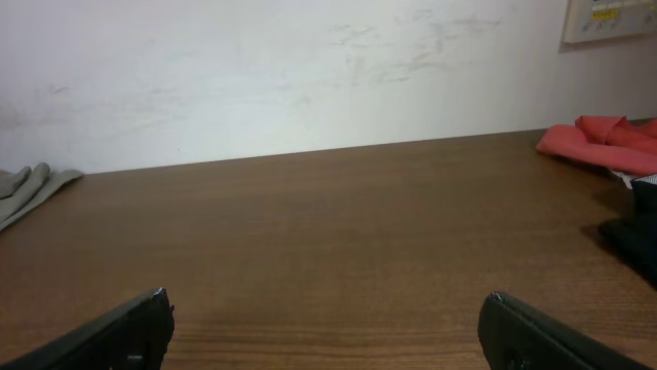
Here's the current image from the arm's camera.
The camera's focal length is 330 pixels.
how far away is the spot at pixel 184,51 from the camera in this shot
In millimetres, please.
~567 millimetres
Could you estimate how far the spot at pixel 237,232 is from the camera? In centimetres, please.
~43.4 centimetres
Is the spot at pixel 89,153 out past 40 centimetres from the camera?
yes
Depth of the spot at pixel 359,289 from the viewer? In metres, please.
~0.323 metres
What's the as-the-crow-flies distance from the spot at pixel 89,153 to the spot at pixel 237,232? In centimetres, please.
~45.5 centimetres
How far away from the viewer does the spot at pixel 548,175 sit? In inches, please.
~18.0 inches
